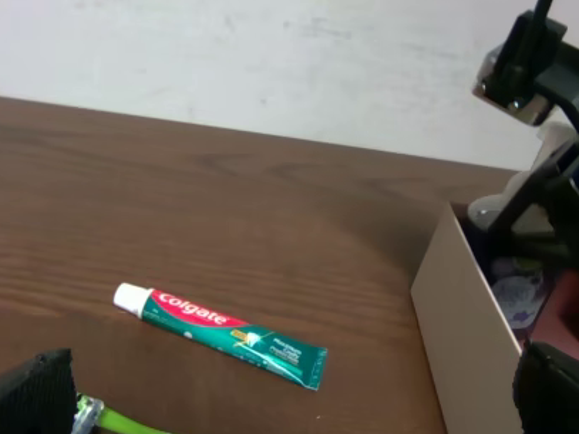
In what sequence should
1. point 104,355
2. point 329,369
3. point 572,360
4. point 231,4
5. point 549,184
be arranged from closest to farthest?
point 572,360
point 549,184
point 104,355
point 329,369
point 231,4

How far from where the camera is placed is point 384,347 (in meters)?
0.334

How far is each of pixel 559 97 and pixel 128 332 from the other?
11.10 inches

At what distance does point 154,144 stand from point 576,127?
434mm

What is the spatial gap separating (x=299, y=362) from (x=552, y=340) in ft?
0.709

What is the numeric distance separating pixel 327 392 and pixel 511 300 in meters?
0.132

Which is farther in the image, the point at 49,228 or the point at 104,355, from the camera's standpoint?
the point at 49,228

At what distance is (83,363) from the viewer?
28.0 cm

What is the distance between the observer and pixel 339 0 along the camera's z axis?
52.0 cm

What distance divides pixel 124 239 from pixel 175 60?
0.264m

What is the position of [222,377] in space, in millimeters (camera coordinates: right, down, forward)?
(-42, 100, 289)

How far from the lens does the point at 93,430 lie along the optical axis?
0.799ft

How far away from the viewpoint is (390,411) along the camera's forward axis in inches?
11.45

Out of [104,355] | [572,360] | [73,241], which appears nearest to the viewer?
[572,360]

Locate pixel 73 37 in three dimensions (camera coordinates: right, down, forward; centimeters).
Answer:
(-25.1, -20.8, 52.6)

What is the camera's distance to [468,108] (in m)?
0.605

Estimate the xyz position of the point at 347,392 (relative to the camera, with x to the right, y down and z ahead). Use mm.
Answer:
(37, 112, 297)

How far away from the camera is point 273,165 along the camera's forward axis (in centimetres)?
54.1

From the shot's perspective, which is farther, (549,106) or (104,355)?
(104,355)

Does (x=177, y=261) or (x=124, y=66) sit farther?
(x=124, y=66)

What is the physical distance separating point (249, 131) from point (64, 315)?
36.2 centimetres

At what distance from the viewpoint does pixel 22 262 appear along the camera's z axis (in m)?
0.340

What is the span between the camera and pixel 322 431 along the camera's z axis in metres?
0.271
